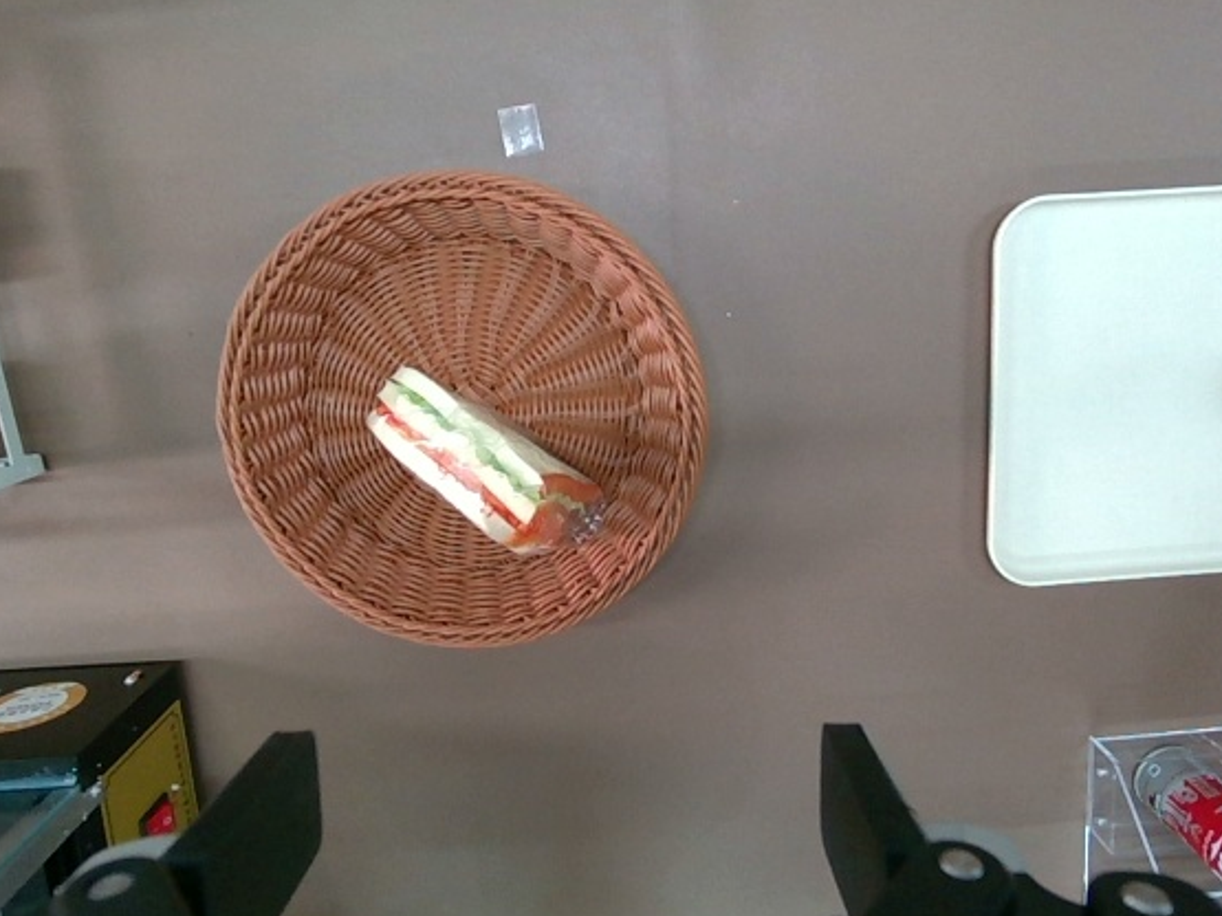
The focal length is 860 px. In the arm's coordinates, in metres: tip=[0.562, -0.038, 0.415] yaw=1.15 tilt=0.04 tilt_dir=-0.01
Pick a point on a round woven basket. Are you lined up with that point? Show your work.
Round woven basket: pixel (492, 282)
Going straight down, the gripper lands at: (594, 382)
Offset right in the picture ~ -0.064 m
Offset up in the picture ~ 0.065 m
Picture right, in the arm's axes = (cos(yaw), sin(yaw)) = (cos(1.15), sin(1.15)) = (0.408, 0.913)
Picture up, in the arm's axes = (-sin(yaw), cos(yaw)) = (-0.913, 0.408)
Move = offset right * picture right + offset up * picture up = -0.064 * (0.408, 0.913) + 0.065 * (-0.913, 0.408) = (-0.085, -0.032) m
Goal = tip + move = (0.562, -0.038) + (-0.085, -0.032) = (0.477, -0.070) m
Distance to move = sqrt((-0.085)**2 + (-0.032)**2) = 0.091 m
Lined up (within 0.02 m)? 0.091 >= 0.02, so no
